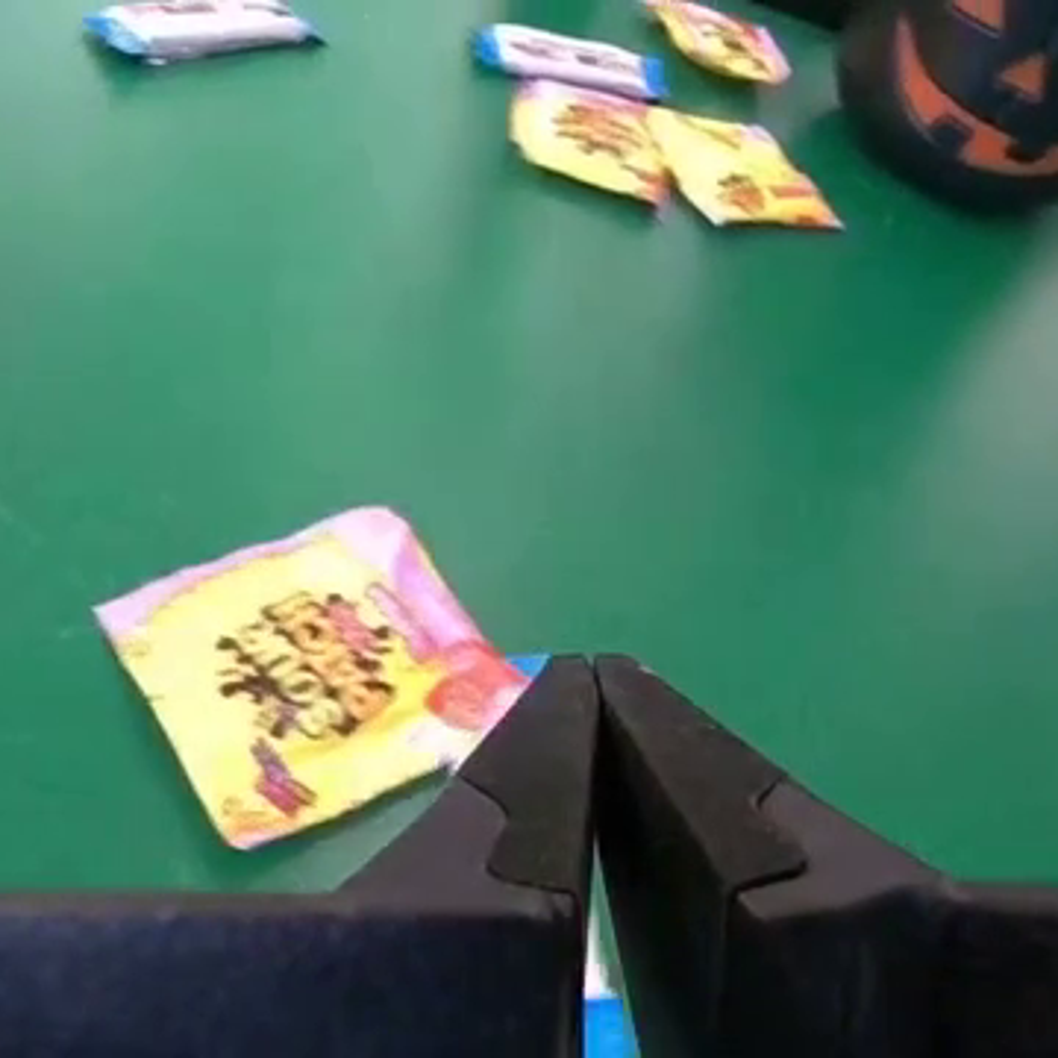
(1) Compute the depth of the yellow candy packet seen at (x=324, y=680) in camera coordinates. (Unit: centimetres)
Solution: 22.3
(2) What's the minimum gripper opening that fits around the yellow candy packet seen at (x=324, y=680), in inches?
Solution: 3.0
